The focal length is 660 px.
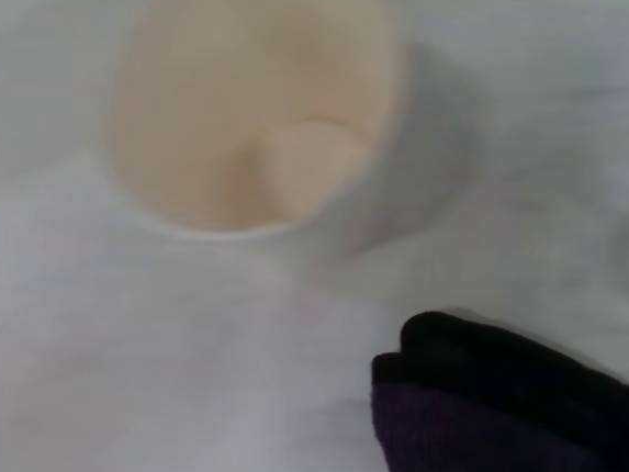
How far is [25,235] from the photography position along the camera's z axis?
327mm

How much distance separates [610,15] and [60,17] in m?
0.27

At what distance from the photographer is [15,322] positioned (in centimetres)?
31.8

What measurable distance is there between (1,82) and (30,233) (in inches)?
3.31

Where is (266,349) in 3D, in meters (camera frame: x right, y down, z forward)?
(-0.021, 0.050, 0.292)

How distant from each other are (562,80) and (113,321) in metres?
0.22

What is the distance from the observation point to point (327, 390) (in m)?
0.28

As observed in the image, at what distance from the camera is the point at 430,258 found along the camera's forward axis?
0.919 feet

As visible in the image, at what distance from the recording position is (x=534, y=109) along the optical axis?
10.79 inches

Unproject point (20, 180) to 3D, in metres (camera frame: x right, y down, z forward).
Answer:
(-0.145, -0.027, 0.335)

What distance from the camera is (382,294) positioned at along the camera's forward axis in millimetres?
284

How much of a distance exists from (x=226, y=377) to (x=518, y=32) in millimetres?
194

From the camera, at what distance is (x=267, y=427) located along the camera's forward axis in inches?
11.22

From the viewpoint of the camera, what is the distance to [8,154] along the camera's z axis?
33.9cm

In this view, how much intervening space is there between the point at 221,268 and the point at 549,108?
0.16 metres

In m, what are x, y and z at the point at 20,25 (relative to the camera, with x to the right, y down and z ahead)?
(-0.154, -0.110, 0.355)

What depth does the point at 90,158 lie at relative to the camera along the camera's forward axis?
0.33m

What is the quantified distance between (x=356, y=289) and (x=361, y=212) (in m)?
0.03
